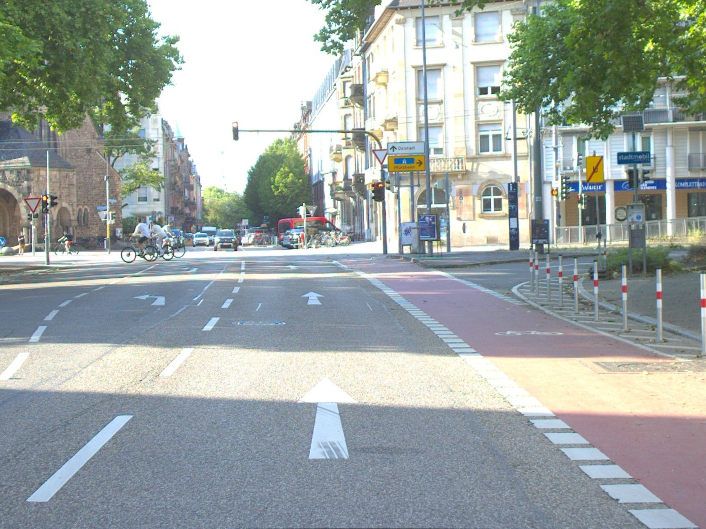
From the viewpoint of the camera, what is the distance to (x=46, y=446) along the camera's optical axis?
9.93 m

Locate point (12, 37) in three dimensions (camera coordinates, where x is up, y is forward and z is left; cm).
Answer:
(635, 4258, 959)

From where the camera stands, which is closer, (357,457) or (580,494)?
(580,494)

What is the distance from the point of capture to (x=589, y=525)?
24.7ft

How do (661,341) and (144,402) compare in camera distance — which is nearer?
(144,402)

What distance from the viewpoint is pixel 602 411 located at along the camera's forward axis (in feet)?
39.0

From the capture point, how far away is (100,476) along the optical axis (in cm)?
888

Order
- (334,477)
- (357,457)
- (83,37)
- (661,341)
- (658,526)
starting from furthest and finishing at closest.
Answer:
1. (83,37)
2. (661,341)
3. (357,457)
4. (334,477)
5. (658,526)

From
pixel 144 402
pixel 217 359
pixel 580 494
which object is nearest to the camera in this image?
pixel 580 494

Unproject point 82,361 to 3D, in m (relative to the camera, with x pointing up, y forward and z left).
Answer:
(-1.02, 15.99, 2.86)

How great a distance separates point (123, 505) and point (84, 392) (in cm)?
539

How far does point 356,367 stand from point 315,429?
452 centimetres

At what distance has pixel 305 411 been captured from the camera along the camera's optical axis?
39.2 ft

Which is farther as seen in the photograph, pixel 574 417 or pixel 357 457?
pixel 574 417

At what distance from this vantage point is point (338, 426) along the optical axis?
435 inches

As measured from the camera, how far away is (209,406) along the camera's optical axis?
12.3 m

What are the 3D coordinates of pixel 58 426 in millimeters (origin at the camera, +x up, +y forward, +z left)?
(-1162, 10925, 2131)

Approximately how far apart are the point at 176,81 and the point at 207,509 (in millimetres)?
59292

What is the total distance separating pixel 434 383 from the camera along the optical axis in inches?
550

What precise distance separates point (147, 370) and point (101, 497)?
6843 millimetres

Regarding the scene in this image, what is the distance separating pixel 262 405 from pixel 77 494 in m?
4.09

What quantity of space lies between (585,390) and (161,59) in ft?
171

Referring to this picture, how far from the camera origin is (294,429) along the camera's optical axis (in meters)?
10.9
